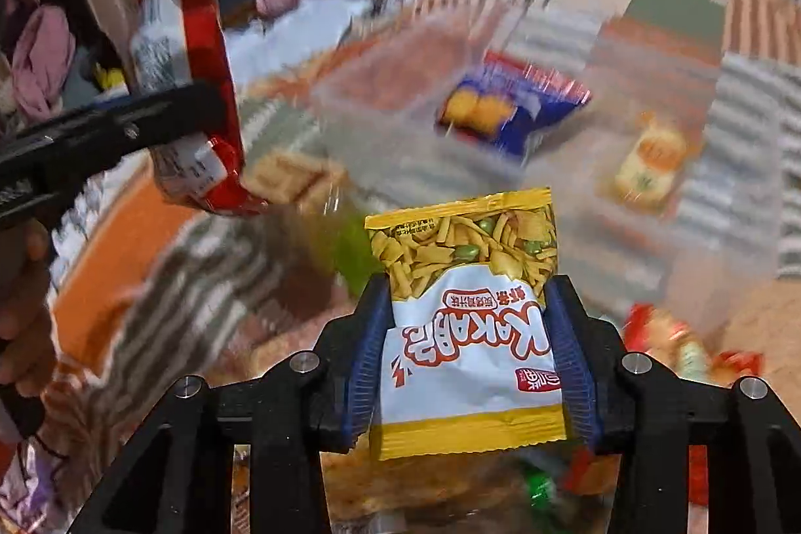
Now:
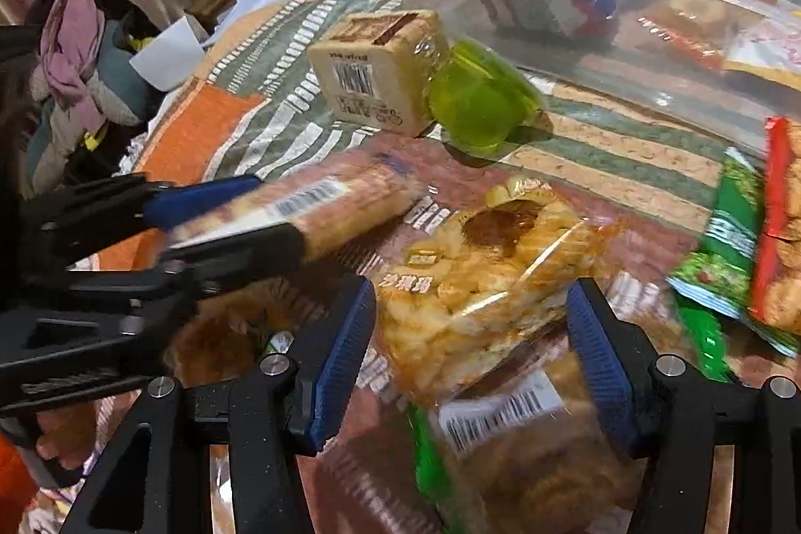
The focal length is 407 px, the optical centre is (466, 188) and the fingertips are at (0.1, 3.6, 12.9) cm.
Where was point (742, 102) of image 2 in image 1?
[627, 269]
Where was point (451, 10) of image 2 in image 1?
[370, 146]
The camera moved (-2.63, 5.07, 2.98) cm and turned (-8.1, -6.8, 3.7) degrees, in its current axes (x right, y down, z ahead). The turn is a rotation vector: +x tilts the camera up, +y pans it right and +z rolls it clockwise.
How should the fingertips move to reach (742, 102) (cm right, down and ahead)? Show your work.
Same point in image 1: (627, 269)
Lens distortion: too large to triangulate
Depth ~ 15.2 cm
Right of the camera ~ 12.7 cm
Down from the camera ~ -4.0 cm
Offset = (right, down, depth) - fingertips = (12.7, -4.0, 15.2) - (0.1, 3.6, 12.9) = (12.6, -7.6, 2.3) cm
Would closing now pinch that exact spot? no
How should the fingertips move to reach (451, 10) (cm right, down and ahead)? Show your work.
Same point in image 1: (370, 146)
Lens distortion: too large to triangulate
Depth ~ 22.2 cm
Right of the camera ~ -0.8 cm
Down from the camera ~ -10.5 cm
Offset = (right, down, depth) - fingertips = (-0.8, -10.5, 22.2) - (0.1, 3.6, 12.9) = (-0.9, -14.1, 9.3) cm
Would closing now pinch that exact spot? no
